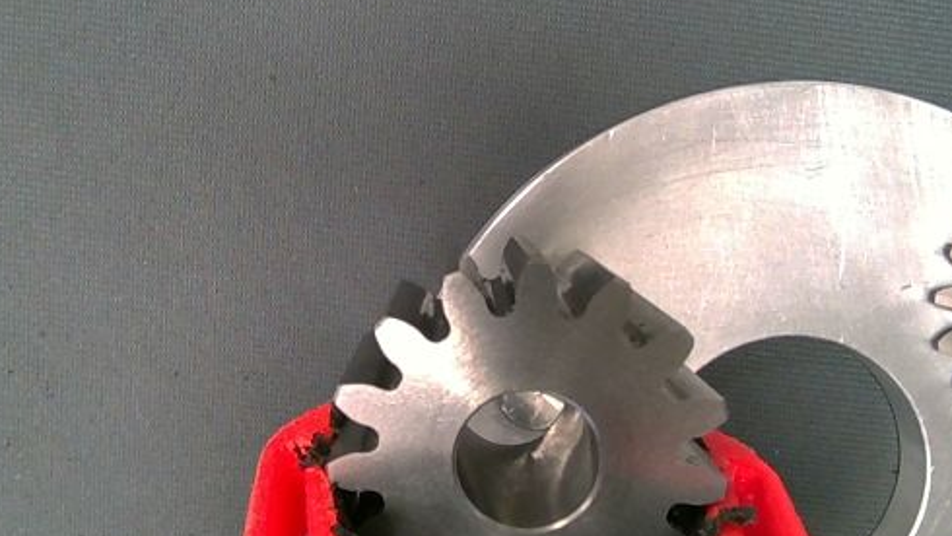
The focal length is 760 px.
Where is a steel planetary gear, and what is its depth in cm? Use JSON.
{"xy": [558, 434], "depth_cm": 9.2}
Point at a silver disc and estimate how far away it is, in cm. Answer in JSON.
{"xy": [768, 210], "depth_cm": 11.9}
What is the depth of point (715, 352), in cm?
12.4
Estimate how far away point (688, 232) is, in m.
0.120
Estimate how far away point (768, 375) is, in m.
0.134
